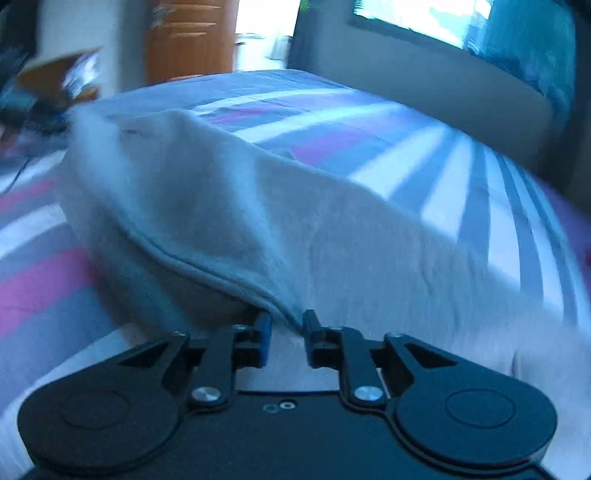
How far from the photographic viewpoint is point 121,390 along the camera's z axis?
0.052 m

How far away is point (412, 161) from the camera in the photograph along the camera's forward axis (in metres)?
0.456

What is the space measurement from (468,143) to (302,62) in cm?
135.4

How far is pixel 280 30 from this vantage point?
101.82 inches

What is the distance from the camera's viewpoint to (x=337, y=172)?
366mm

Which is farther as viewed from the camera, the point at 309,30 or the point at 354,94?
the point at 309,30

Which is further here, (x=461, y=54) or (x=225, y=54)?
(x=225, y=54)

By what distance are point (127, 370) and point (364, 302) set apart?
0.153m

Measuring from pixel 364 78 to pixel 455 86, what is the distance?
2.001 ft

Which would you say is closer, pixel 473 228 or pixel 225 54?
pixel 473 228

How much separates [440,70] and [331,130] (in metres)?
1.425

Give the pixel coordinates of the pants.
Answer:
(258,206)

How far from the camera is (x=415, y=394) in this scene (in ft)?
0.179

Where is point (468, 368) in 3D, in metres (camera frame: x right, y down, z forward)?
(0.052, 0.033, 0.061)

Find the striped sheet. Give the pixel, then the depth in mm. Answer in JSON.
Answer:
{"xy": [406, 147], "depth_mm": 511}

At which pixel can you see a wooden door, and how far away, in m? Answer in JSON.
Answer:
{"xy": [188, 40], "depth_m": 1.581}

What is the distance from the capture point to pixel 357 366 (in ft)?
0.230

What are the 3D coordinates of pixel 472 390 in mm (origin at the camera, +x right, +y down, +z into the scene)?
(47, 34, 51)

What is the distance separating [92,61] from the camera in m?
0.965

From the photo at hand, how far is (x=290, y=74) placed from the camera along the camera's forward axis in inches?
40.41
